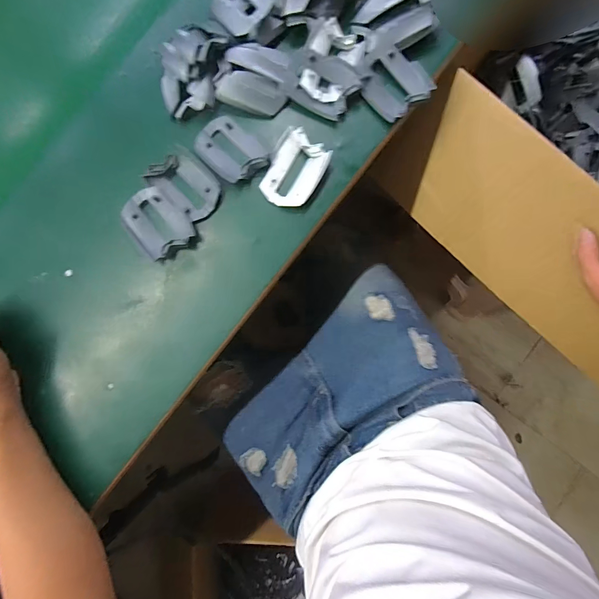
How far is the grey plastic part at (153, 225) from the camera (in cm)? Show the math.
Edges: (139, 190), (186, 247)
Actual size: about 8.3 cm
Apparent size = sqrt((186 - 139)^2 + (247 - 190)^2) = 74 px
Focal length: about 340 px
Distance = focal length * actual size / apparent size = 340 * 8.3 / 74 = 38.1 cm
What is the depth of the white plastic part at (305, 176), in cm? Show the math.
Edges: (303, 129), (267, 201)
Actual size: about 8.9 cm
Apparent size = sqrt((303 - 267)^2 + (201 - 129)^2) = 80 px
Distance = focal length * actual size / apparent size = 340 * 8.9 / 80 = 37.8 cm
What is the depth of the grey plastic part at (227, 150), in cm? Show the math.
Edges: (204, 126), (256, 174)
Actual size: about 7.8 cm
Apparent size = sqrt((256 - 204)^2 + (174 - 126)^2) = 71 px
Distance = focal length * actual size / apparent size = 340 * 7.8 / 71 = 37.4 cm
